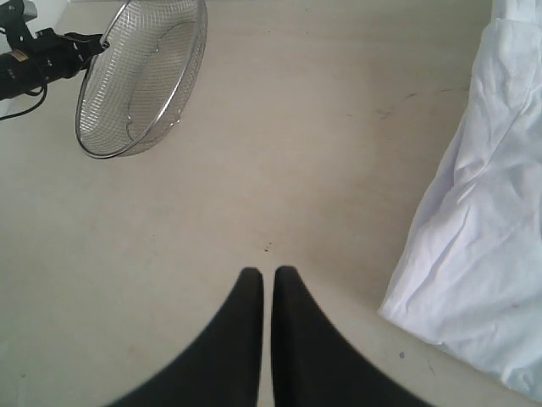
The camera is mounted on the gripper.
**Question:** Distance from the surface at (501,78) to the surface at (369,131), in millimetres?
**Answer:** 139 mm.

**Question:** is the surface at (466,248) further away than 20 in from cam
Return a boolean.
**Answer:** False

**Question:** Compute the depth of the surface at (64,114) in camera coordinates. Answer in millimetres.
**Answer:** 801 mm.

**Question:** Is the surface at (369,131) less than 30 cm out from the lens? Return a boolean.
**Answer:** False

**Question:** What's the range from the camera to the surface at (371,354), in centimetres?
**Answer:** 36 cm.

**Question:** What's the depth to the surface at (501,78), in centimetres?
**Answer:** 33 cm.

